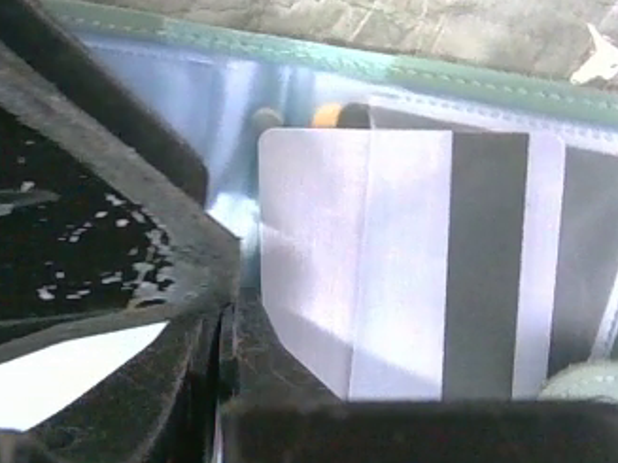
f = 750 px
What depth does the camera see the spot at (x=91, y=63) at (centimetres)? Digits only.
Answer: 10.4
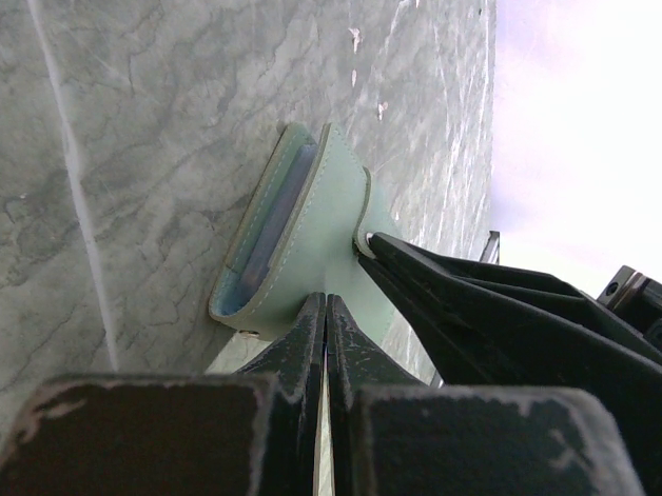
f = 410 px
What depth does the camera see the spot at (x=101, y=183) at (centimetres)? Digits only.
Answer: 9.5
